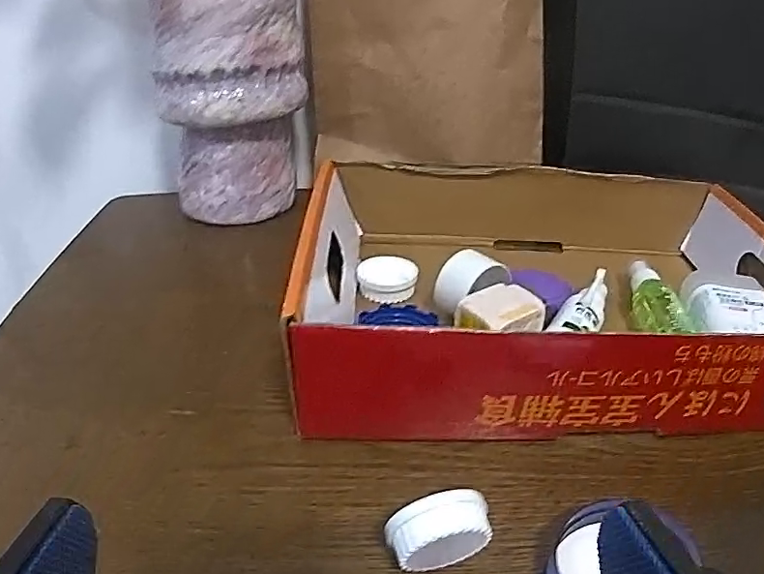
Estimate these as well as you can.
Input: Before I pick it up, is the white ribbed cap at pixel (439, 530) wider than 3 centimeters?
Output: yep
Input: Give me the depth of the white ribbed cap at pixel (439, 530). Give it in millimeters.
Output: 205 millimeters
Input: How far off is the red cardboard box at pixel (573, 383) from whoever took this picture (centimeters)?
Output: 26.1 centimeters
